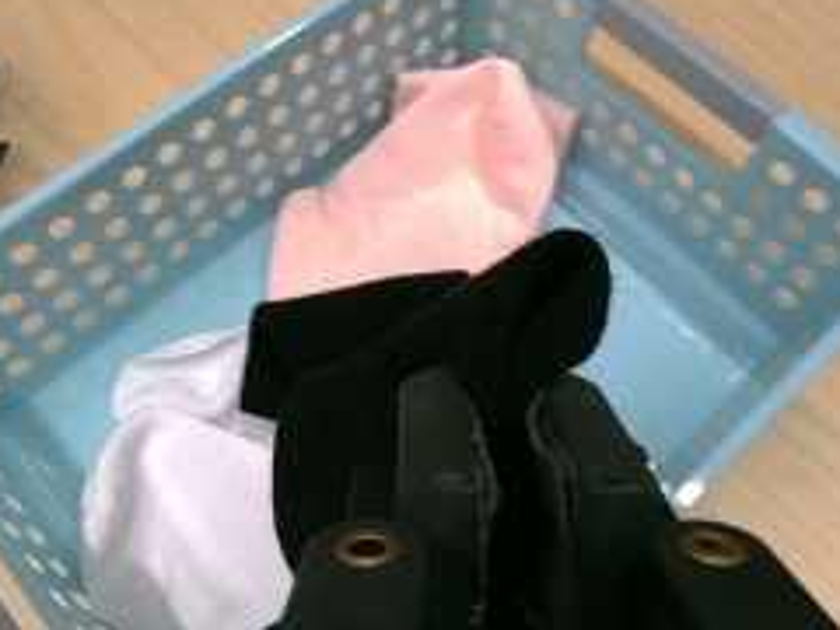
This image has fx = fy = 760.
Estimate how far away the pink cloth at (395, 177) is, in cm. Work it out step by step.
Real span ≈ 11.0 cm
Endpoints: (302, 190), (562, 154)
Span in pixels = √((562 - 302)² + (190 - 154)²) = 262 px
Depth = focal length × real span / span in pixels = 760 × 11.0 / 262 = 31.9 cm
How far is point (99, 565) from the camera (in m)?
0.260
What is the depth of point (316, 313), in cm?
27.0
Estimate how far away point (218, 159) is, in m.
0.285
